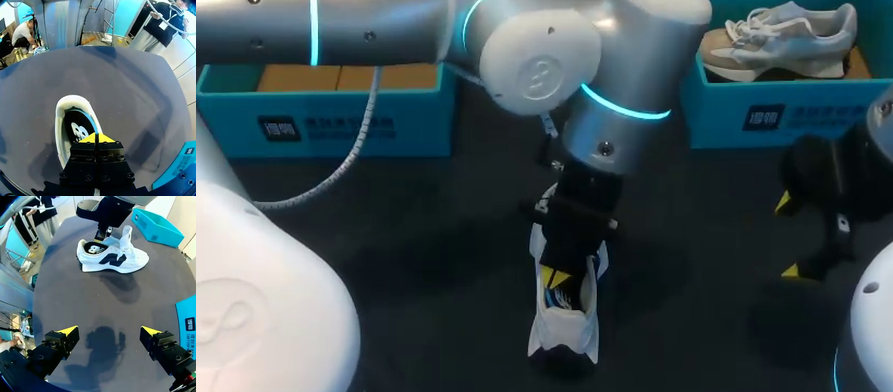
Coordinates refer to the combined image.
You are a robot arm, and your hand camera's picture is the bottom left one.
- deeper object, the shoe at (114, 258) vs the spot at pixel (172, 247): the spot at pixel (172, 247)
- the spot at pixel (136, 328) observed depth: 25.7 centimeters
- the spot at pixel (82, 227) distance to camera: 48.1 centimeters
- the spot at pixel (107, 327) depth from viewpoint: 26.9 centimeters
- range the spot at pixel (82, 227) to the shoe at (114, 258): 44.8 centimeters
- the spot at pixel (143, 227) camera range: 39.1 centimeters
